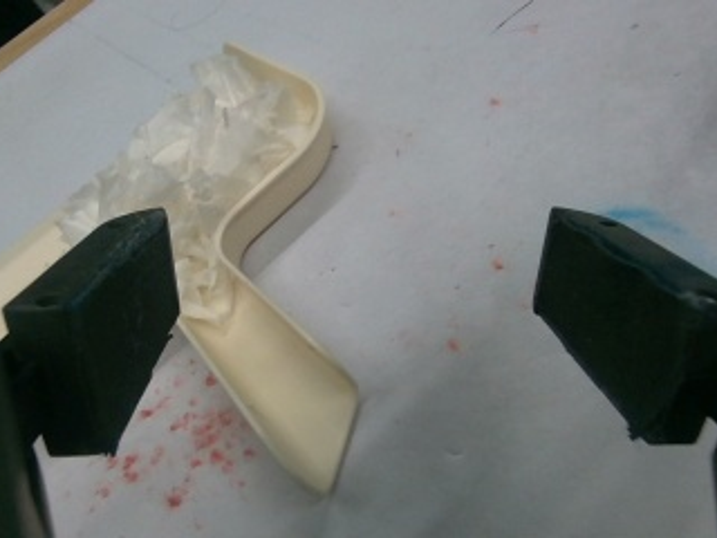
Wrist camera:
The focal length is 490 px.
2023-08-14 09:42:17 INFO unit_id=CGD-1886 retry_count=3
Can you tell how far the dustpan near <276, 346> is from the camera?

About 6.2 in.

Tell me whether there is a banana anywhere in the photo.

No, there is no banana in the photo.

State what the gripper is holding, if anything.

Nothing.

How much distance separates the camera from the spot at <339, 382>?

About 5.7 in.

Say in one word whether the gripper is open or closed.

Open

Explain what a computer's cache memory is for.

Cache memory keeps frequently used data close to the processor so it can be accessed quickly.

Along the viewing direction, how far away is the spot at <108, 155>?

About 9.4 in.

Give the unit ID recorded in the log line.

CGD-1886

